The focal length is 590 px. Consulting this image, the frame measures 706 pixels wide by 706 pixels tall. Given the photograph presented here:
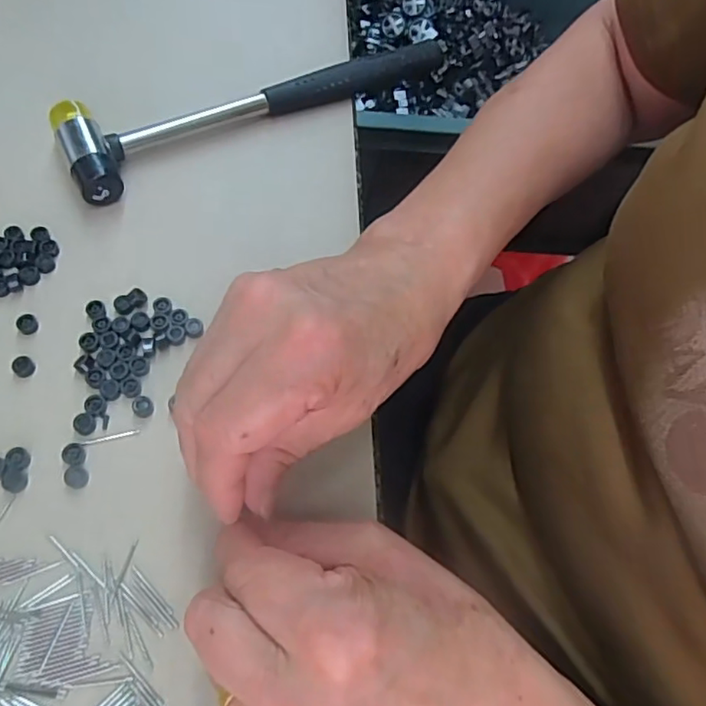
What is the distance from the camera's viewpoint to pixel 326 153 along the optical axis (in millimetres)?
345

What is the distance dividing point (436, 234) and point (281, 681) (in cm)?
17.2

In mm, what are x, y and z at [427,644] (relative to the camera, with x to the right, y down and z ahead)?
(21, 88, 189)

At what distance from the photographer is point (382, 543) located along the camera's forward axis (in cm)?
21.7

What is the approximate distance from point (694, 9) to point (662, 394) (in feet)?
0.586

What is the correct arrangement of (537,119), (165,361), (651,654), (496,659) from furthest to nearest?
(537,119) → (165,361) → (651,654) → (496,659)

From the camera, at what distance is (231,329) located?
193 millimetres

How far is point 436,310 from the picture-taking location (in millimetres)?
231

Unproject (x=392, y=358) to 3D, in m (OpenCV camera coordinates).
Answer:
(0.013, 0.001, 0.211)

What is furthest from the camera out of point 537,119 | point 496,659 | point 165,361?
point 537,119

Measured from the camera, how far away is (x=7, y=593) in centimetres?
22.3

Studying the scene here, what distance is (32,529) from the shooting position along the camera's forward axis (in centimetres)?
23.4

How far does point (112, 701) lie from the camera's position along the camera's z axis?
214 mm

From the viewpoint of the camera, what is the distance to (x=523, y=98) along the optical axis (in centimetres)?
30.7

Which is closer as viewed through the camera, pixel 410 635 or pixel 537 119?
pixel 410 635

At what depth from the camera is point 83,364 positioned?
262mm

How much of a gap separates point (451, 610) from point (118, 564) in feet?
0.426

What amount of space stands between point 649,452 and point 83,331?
0.243 meters

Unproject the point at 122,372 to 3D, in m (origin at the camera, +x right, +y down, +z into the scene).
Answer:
(-0.108, 0.009, 0.264)

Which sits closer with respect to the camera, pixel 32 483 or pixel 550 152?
pixel 32 483

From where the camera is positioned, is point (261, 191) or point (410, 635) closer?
point (410, 635)

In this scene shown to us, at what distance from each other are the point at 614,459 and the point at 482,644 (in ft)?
0.278

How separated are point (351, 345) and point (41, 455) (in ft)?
0.497
